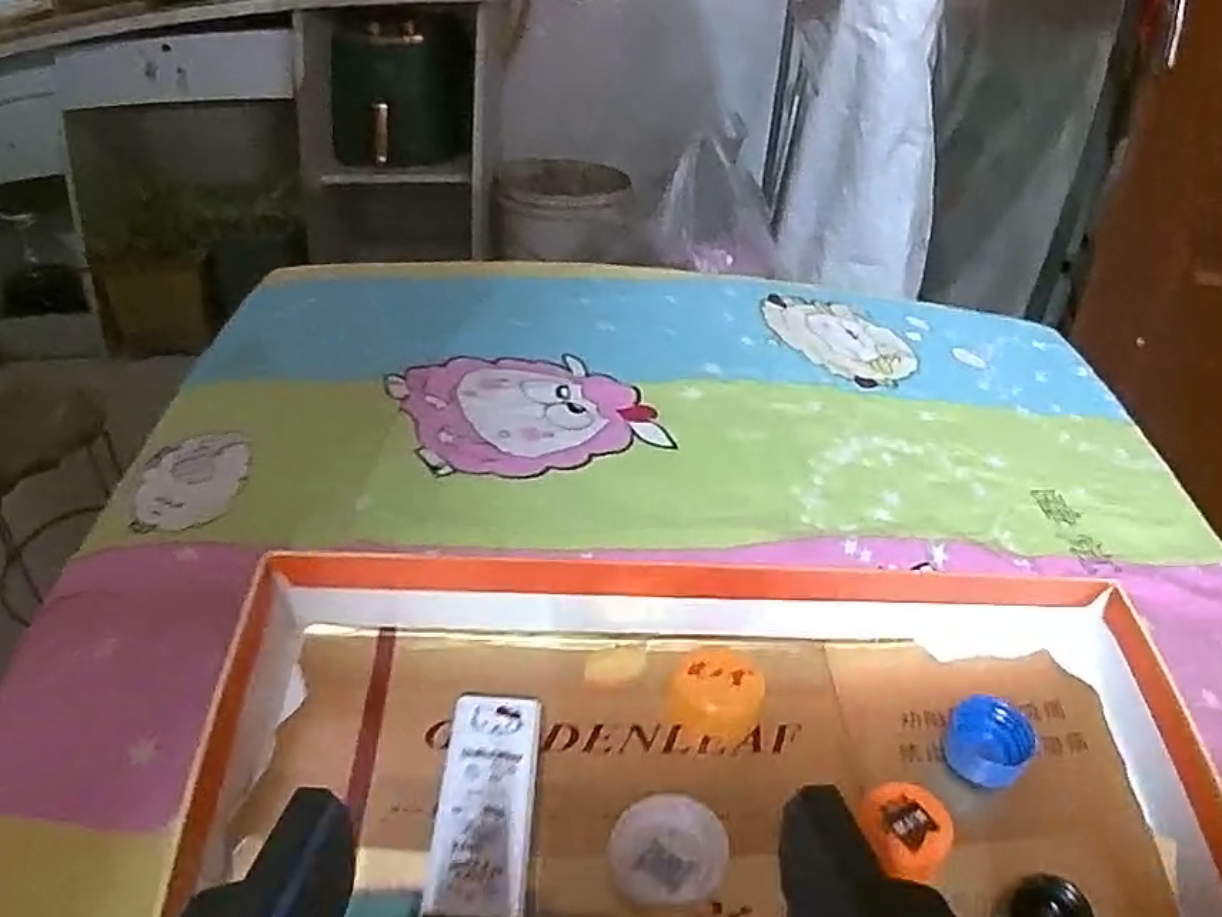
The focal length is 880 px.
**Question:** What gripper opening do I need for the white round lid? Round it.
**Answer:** Around 0.03 m.

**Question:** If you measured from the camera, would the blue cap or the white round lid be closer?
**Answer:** The white round lid.

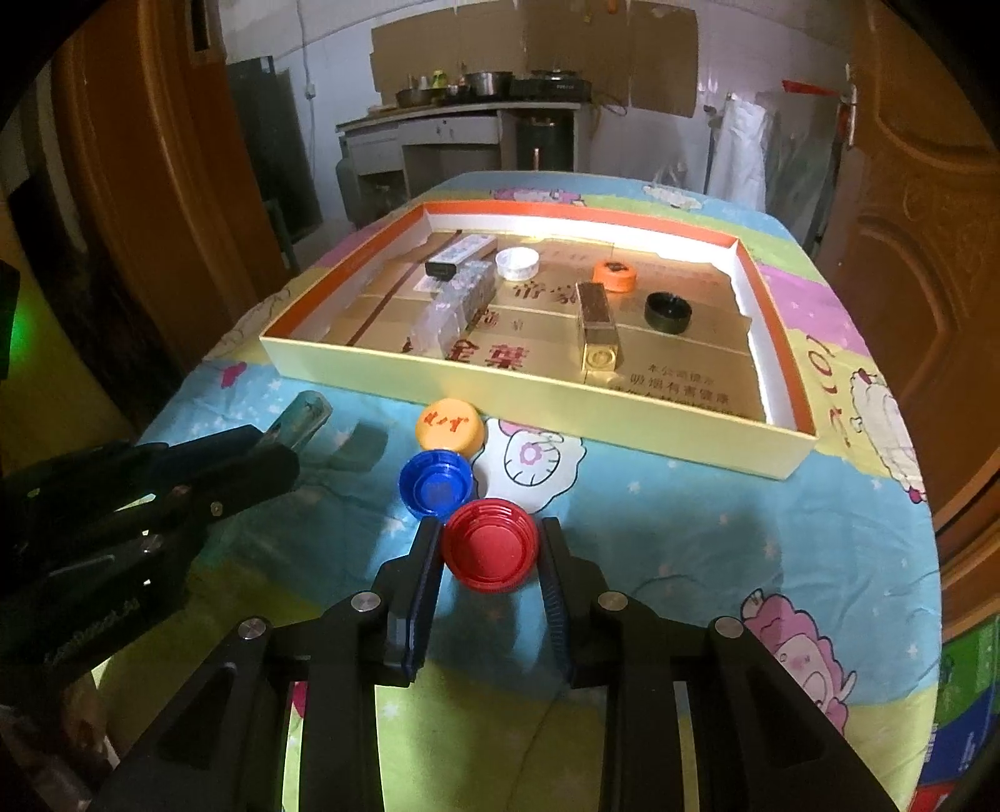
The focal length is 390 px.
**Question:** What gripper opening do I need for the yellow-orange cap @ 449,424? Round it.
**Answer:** Around 0.03 m.

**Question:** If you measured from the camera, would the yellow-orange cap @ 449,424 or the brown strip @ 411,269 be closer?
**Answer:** The yellow-orange cap.

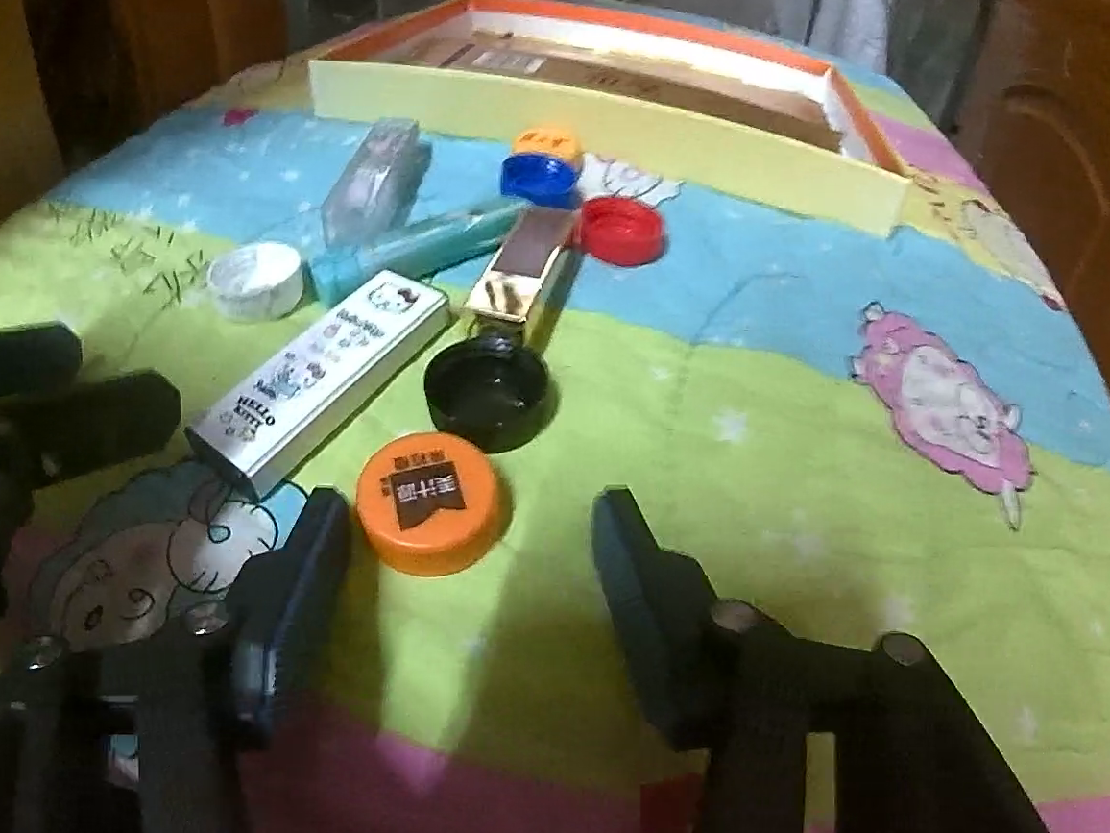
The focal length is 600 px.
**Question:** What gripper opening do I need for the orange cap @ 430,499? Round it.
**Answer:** Around 0.03 m.

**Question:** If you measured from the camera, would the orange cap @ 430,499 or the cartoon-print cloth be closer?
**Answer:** The orange cap.

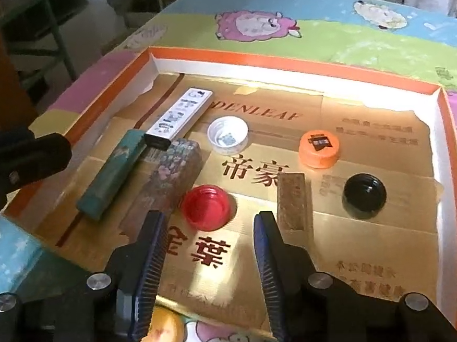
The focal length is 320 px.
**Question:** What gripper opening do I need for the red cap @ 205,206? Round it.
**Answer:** Around 0.03 m.

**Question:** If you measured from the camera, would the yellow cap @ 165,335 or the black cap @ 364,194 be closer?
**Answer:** The yellow cap.

